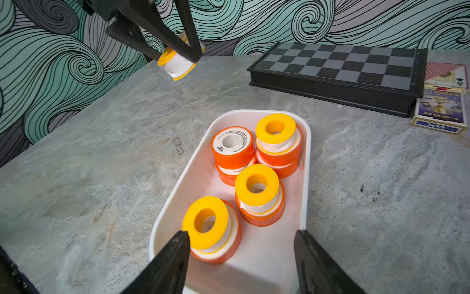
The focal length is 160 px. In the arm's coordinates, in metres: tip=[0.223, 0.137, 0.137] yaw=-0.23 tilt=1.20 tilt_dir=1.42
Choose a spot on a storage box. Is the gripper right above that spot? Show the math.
Storage box: pixel (267, 244)
Spot straight below the gripper: (260, 272)
Error right in the image ≈ 0.010 m
Error up in the image ≈ 0.027 m
Image right, in the arm's axes = (cos(yaw), sin(yaw)) = (cos(-0.23), sin(-0.23)) = (0.974, -0.228)
Image up, in the arm's axes = (-sin(yaw), cos(yaw)) = (0.228, 0.974)
Move = error right * image right + error up * image up = 0.010 * (0.974, -0.228) + 0.027 * (0.228, 0.974) = (0.016, 0.024) m
New position = tip + move = (0.223, 0.137) + (0.016, 0.024) = (0.239, 0.161) m
Length of the move = sqrt(0.016^2 + 0.024^2) = 0.029 m
Lined up (within 0.02 m)? 0.029 >= 0.02, so no
